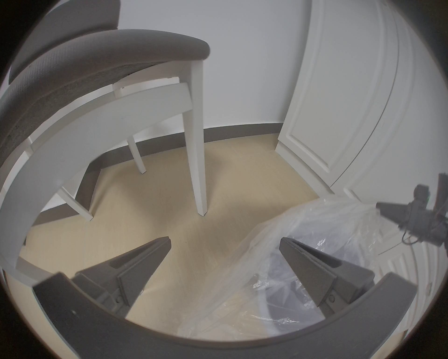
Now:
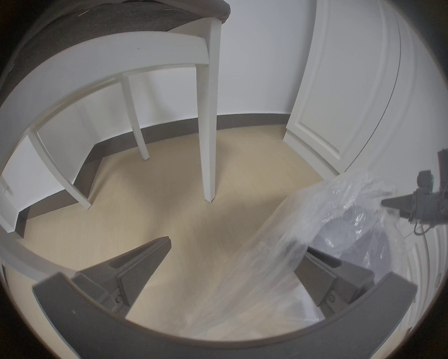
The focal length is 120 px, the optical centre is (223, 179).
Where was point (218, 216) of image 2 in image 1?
[210, 228]
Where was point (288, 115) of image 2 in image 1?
[280, 124]
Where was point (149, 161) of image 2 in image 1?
[146, 175]
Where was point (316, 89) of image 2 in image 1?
[306, 103]
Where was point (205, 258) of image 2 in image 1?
[198, 266]
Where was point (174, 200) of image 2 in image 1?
[170, 213]
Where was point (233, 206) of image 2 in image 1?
[224, 219]
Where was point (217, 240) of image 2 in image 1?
[209, 251]
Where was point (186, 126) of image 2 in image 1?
[181, 140]
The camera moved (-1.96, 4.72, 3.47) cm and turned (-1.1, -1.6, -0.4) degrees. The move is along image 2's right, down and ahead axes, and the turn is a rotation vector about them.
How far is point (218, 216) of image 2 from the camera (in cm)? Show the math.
Match in image 1: (210, 228)
Lens distortion: small
Corrected for the turn = (210, 228) rotated by (1.1, 1.6, 0.4) degrees = (213, 225)
Shift in y = 225 - 216 = 9 px, too small to triangulate
Depth by eye ≈ 35.6 cm
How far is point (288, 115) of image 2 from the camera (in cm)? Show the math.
Match in image 1: (280, 124)
Lens distortion: too large to triangulate
Depth by eye ≈ 81.3 cm
